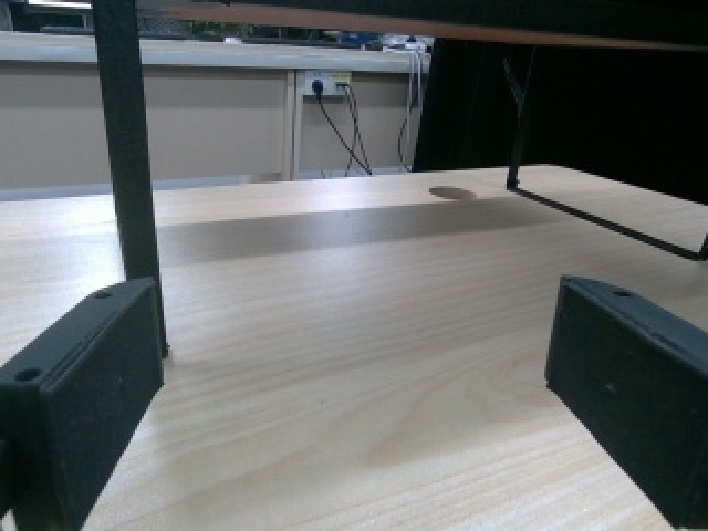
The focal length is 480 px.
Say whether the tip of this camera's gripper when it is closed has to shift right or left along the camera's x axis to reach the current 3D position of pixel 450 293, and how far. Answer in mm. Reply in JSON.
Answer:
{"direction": "right", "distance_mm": 57}

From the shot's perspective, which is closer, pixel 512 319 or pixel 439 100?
pixel 512 319

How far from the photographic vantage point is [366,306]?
0.884 ft

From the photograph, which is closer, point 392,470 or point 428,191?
point 392,470

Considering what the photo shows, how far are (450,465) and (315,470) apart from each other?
0.047 metres

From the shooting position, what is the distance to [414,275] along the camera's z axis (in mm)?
314

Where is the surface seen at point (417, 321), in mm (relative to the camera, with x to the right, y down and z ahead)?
(33, 30, 260)

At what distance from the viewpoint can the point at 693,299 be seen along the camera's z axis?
0.312 meters

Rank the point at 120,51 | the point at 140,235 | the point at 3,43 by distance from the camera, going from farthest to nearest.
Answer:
the point at 3,43 → the point at 140,235 → the point at 120,51

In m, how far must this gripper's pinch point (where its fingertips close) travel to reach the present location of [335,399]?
0.094

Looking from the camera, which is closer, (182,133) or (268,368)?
(268,368)

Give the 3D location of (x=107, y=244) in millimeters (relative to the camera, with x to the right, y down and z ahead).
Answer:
(-166, -14, 311)

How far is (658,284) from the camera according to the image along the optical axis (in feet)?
1.079

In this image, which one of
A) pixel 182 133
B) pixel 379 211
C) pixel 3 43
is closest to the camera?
pixel 379 211

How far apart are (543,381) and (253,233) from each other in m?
0.224

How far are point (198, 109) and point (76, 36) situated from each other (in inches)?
14.05

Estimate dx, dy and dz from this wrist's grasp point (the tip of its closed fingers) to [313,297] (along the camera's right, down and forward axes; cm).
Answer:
(-2.4, 1.0, 16.0)

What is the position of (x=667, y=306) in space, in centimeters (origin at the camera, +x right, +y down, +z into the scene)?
(18.8, 2.5, 30.4)

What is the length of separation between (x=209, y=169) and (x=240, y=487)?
4.395 feet

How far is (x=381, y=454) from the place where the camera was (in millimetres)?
171

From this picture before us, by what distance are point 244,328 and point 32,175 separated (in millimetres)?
1258

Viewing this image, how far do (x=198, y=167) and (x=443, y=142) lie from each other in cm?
70.3

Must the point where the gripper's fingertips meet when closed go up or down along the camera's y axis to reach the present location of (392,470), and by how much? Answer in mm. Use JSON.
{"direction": "down", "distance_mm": 62}

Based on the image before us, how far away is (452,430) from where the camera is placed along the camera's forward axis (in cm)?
18.6

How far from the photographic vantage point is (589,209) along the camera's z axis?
0.474 metres

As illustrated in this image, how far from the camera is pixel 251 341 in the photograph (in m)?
0.226

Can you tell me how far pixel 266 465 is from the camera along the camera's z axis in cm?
16.0
